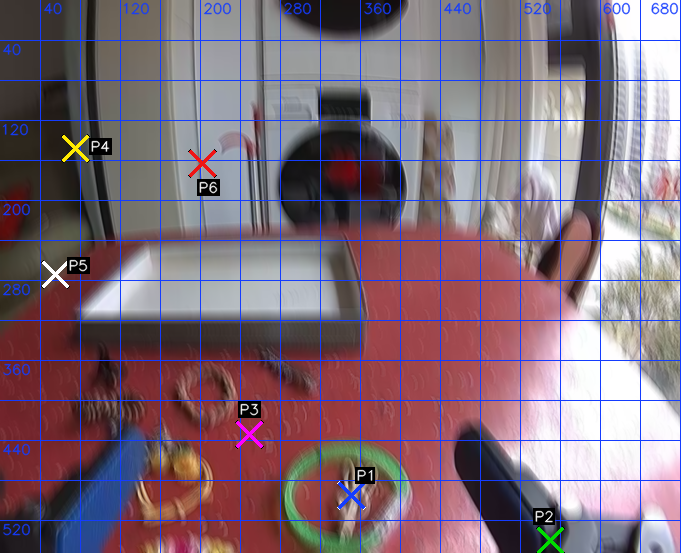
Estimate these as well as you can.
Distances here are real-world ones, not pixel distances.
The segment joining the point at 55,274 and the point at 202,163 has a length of 70.7 centimetres.
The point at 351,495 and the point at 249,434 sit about 8.6 centimetres from each other.
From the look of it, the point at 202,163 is 132.0 centimetres from the camera.
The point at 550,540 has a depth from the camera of 5.3 centimetres.
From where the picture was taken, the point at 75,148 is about 94.6 centimetres away.
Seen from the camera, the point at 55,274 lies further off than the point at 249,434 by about 61.4 centimetres.
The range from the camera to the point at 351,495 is 19.0 centimetres.
